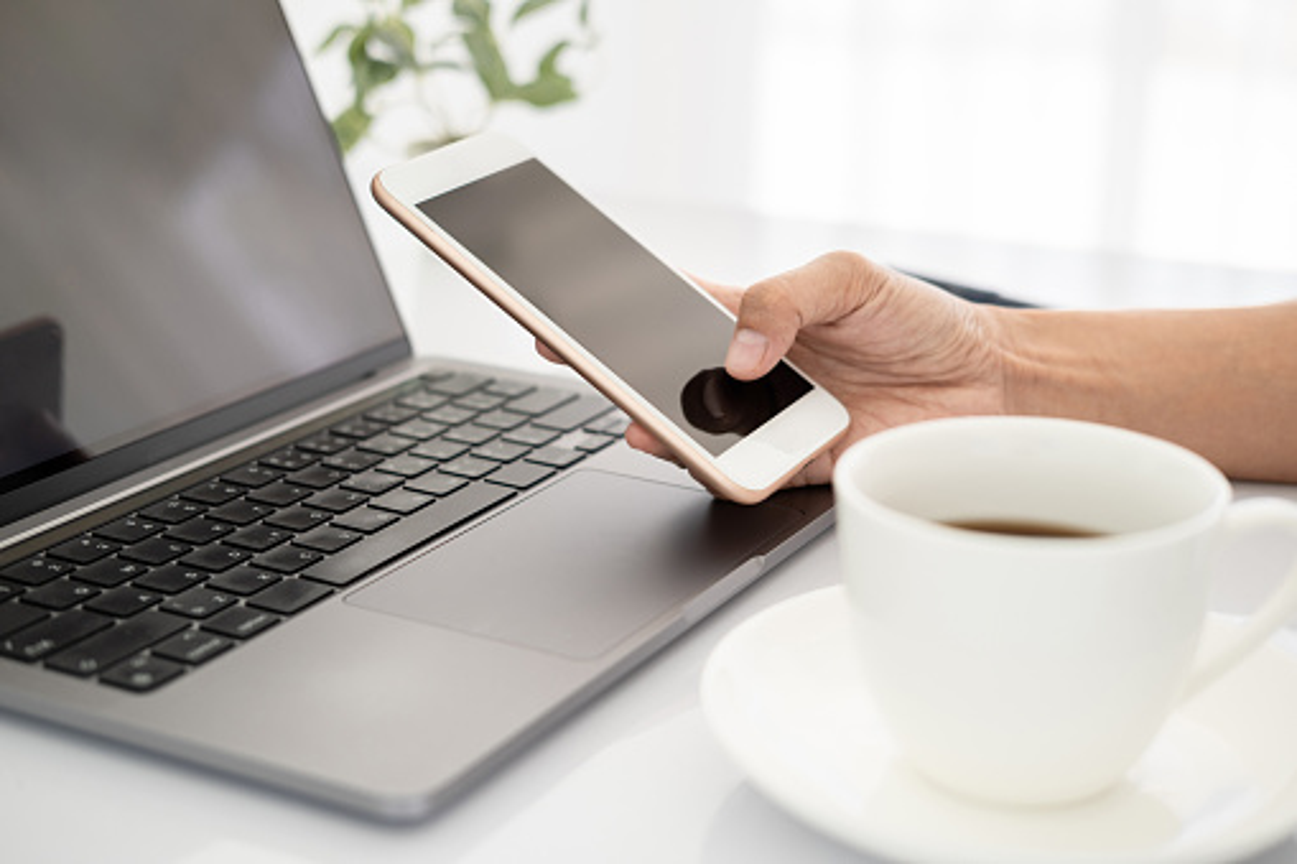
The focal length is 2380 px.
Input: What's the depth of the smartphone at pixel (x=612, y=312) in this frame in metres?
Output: 0.679 metres
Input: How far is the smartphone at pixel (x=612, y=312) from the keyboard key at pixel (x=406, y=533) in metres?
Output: 0.089 metres
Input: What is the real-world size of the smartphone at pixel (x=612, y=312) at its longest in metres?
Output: 0.140 metres
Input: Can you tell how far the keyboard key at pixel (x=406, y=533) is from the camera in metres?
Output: 0.646 metres
